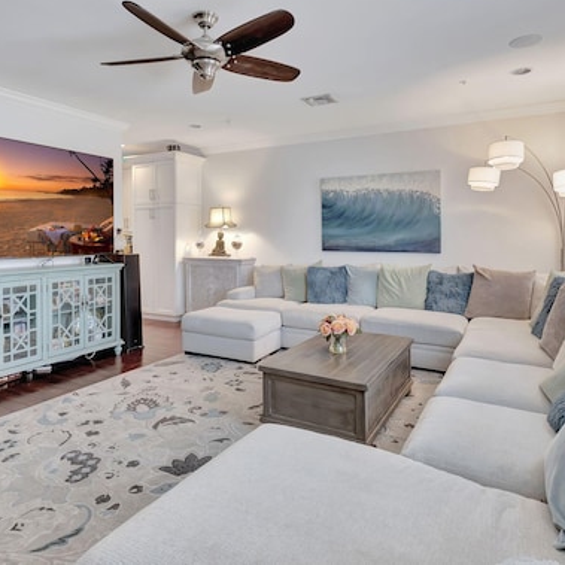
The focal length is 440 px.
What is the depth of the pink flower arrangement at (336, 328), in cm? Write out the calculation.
Edges: (319, 329), (358, 323)
Real size ≈ 27.4 cm
Apparent size = sqrt((358 - 319)^2 + (329 - 323)^2) = 39 px
Distance from the camera = focal length * real size / apparent size = 440 * 27.4 / 39 = 309.1 cm
